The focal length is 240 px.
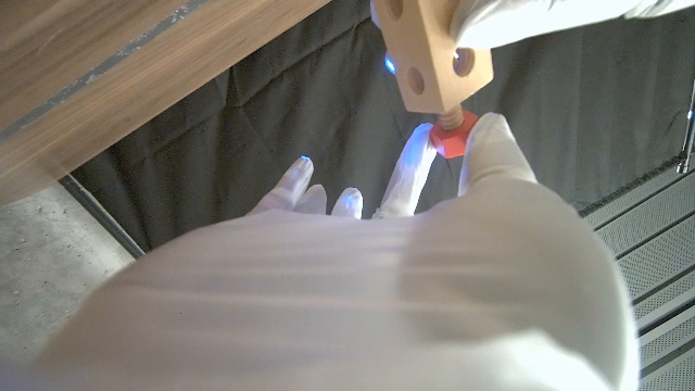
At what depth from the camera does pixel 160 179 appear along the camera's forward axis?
1.722 ft

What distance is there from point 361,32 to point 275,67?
18.4 centimetres

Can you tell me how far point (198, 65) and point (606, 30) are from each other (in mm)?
900

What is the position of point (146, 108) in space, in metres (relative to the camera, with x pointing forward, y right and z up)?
(0.398, -0.339, 0.146)

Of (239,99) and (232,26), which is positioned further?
(239,99)

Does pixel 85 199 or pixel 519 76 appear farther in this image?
pixel 519 76

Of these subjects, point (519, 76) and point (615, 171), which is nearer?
point (519, 76)

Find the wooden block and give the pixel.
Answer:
[433,54]

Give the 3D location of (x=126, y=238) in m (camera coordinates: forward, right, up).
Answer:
(0.560, -0.522, -0.075)

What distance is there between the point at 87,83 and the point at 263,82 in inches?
11.16

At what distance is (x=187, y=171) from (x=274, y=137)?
201mm

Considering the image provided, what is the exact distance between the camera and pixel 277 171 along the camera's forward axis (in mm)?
552

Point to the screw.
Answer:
(451, 134)

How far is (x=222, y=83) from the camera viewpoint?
47.5 cm

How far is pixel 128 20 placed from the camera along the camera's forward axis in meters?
0.20

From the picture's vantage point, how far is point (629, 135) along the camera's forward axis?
70.3cm

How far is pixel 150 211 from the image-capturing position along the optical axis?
21.47 inches

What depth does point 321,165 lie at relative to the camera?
22.08 inches

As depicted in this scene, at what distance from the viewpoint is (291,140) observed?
0.53 metres
